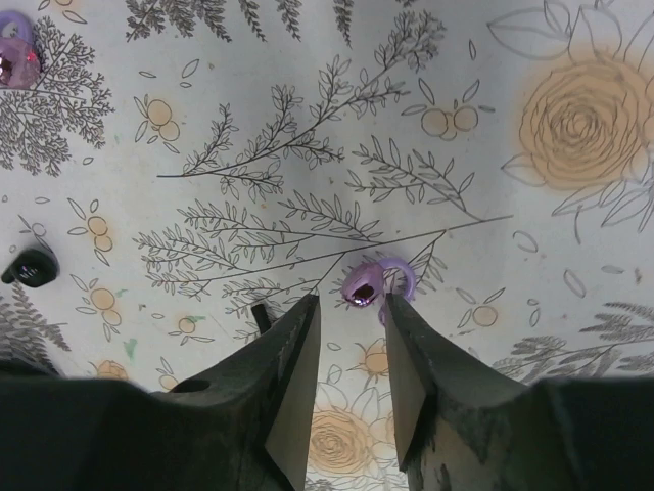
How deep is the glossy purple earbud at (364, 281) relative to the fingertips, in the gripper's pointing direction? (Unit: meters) 0.022 m
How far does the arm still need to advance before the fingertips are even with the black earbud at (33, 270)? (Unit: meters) 0.037 m
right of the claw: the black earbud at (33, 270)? No
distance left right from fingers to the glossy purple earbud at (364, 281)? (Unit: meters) Right by 0.005 m
